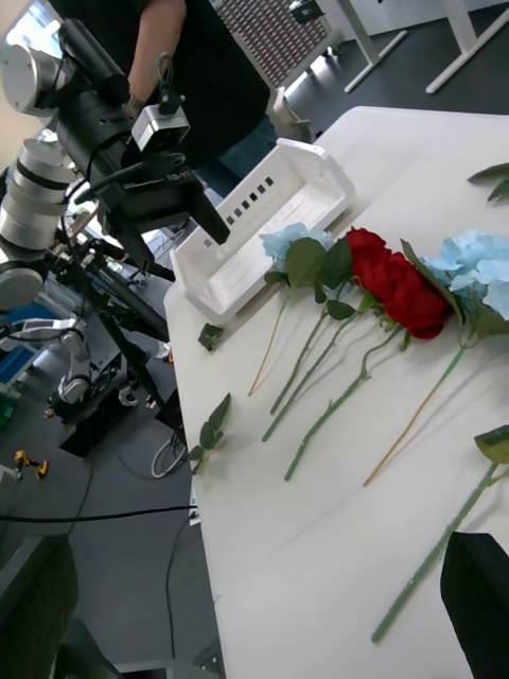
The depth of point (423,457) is 0.414 m.
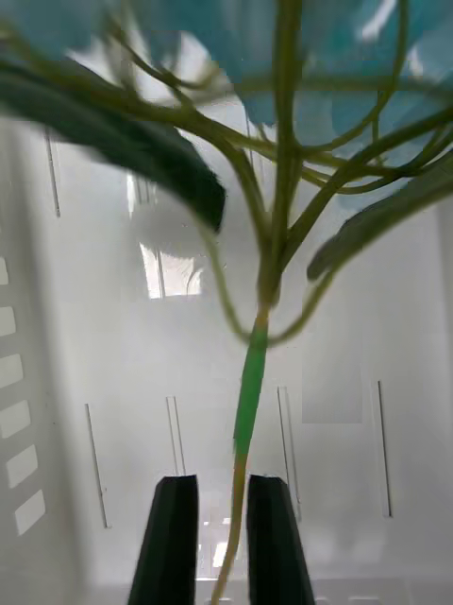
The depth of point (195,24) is 0.174 m.
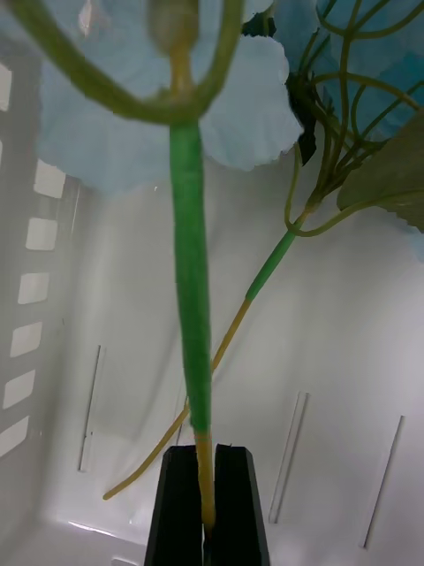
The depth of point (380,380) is 0.169 m.
